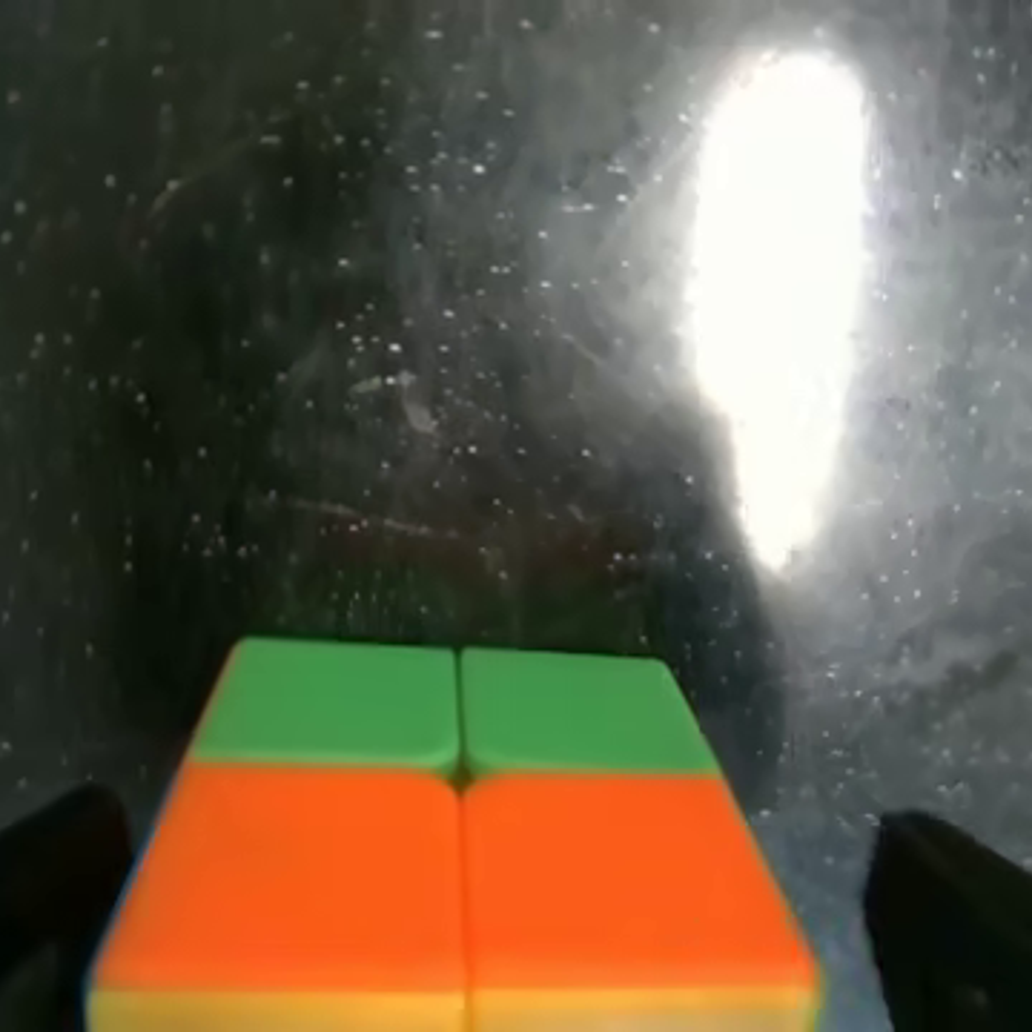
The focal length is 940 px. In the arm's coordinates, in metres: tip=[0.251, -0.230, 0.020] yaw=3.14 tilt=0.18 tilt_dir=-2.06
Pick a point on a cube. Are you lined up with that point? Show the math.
Cube: at (563, 712)
Spot straight below the gripper: (502, 709)
Offset right in the image ≈ 0.006 m
Offset up in the image ≈ 0.009 m
Image right, in the arm's axes = (cos(yaw), sin(yaw)) = (cos(3.14), sin(3.14)) = (-1.000, 0.002)
Image up, in the arm's axes = (-sin(yaw), cos(yaw)) = (-0.002, -1.000)
Move = offset right * image right + offset up * image up = 0.006 * (-1.000, 0.002) + 0.009 * (-0.002, -1.000) = (-0.006, -0.009) m
Goal = tip + move = (0.251, -0.230) + (-0.006, -0.009) = (0.245, -0.239) m
Distance to move = sqrt((-0.006)^2 + (-0.009)^2) = 0.011 m
Lined up (within 0.02 m)? 0.011 < 0.02, so yes
